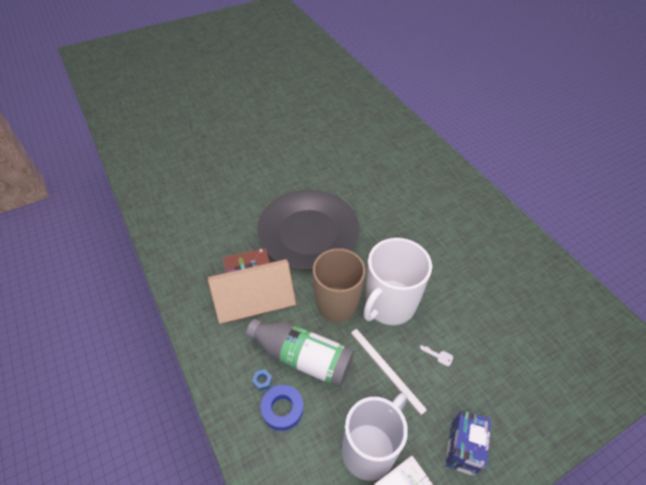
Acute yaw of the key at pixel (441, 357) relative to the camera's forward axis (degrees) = 61
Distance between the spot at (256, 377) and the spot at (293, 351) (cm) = 7.2
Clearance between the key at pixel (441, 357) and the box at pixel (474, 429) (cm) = 8.6
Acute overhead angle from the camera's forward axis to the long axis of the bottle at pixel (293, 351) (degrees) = 67
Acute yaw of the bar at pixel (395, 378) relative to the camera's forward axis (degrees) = 37
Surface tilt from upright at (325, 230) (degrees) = 90
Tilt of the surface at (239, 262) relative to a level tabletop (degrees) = 0
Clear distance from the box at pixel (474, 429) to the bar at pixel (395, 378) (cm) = 3.9
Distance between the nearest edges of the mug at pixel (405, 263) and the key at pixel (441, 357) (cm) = 4.8
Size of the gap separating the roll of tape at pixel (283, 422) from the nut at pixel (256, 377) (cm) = 0.9
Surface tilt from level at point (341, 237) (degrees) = 20
